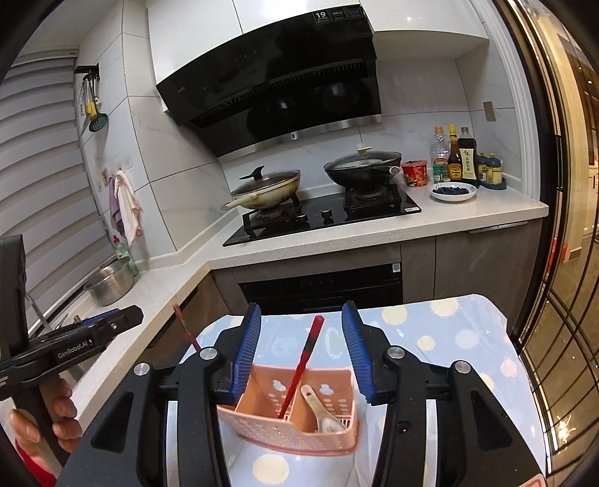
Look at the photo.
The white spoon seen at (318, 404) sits 23.3 cm from the camera.
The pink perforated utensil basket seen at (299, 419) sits 20.8 cm from the camera.
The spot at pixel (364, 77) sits 75.0 cm from the camera.
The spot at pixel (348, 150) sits 109.4 cm from the camera.
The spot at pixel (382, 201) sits 84.4 cm from the camera.
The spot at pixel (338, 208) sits 92.8 cm from the camera.
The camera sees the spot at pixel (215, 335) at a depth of 50.8 cm.
